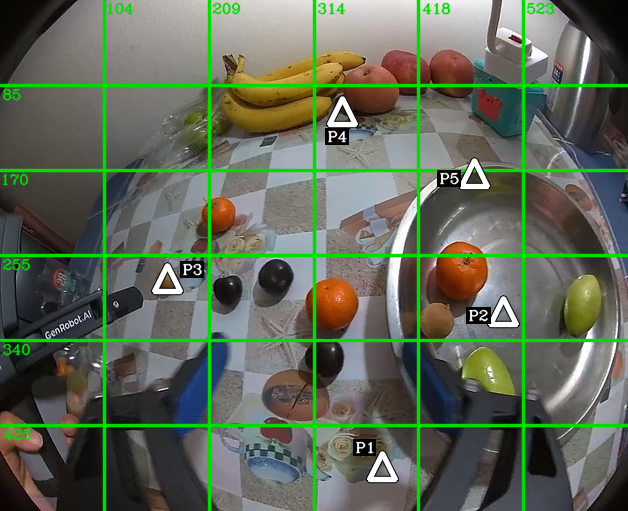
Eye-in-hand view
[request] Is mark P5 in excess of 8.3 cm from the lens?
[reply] Yes
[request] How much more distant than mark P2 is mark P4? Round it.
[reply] ~14 cm
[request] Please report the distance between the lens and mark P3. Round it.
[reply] ~22 cm
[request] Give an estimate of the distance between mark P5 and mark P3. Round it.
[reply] ~31 cm
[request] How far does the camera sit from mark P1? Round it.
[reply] ~12 cm
